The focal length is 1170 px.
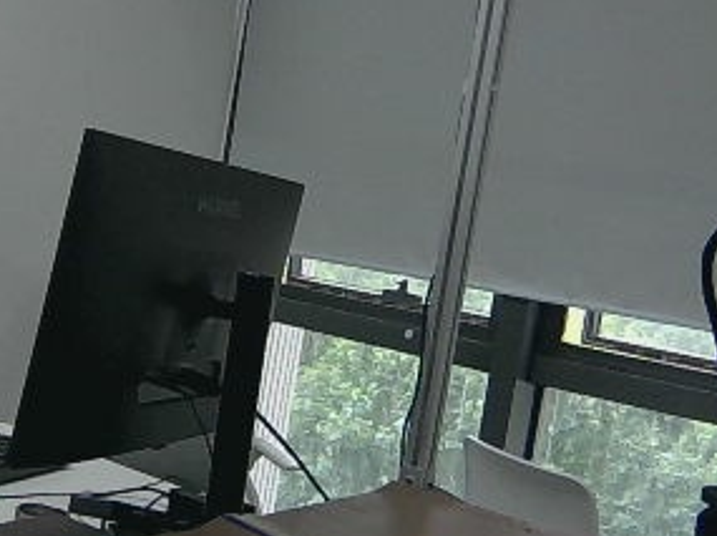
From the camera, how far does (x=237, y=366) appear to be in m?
1.243

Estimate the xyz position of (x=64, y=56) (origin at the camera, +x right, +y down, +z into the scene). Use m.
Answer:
(-0.661, -0.478, 2.562)

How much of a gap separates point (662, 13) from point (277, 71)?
962 millimetres

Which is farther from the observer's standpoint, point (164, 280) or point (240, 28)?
point (240, 28)

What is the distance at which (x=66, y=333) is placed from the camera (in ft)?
3.436

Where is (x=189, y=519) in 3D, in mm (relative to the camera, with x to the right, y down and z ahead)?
(-206, 309, 1431)

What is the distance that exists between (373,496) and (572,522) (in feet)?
2.914

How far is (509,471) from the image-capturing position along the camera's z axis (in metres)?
2.195

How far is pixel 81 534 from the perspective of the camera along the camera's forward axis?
1.102 m

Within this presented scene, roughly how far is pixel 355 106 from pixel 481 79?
1.569m

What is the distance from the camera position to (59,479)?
1.518m

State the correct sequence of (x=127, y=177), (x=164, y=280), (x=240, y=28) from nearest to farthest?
(x=127, y=177) → (x=164, y=280) → (x=240, y=28)

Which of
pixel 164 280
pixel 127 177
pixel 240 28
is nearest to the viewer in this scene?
pixel 127 177

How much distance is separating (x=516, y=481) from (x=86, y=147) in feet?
4.476

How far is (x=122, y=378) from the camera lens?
115.9 centimetres

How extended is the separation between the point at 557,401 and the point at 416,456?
1.581 m

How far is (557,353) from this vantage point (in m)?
2.894

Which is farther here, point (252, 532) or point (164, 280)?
point (164, 280)

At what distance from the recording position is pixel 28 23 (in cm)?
245.4

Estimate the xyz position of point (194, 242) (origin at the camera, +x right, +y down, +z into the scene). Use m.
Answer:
(-0.173, -0.026, 1.236)

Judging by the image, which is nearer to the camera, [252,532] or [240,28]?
[252,532]

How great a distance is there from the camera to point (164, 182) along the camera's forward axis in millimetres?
1151

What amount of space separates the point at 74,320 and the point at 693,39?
76.20 inches
